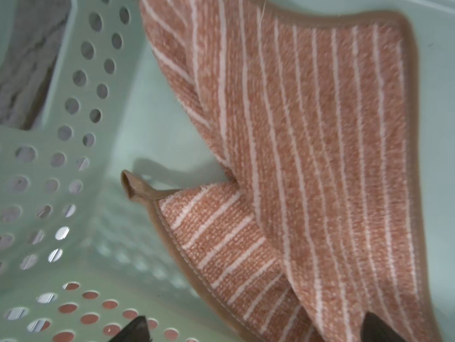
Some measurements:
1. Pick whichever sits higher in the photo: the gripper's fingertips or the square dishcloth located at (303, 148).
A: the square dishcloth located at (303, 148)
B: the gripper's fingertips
A
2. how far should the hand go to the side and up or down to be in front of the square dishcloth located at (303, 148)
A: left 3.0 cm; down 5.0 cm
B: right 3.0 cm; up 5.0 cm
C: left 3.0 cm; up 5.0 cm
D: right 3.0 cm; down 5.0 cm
B
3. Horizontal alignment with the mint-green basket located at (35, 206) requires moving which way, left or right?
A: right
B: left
B
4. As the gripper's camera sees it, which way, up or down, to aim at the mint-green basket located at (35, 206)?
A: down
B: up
B
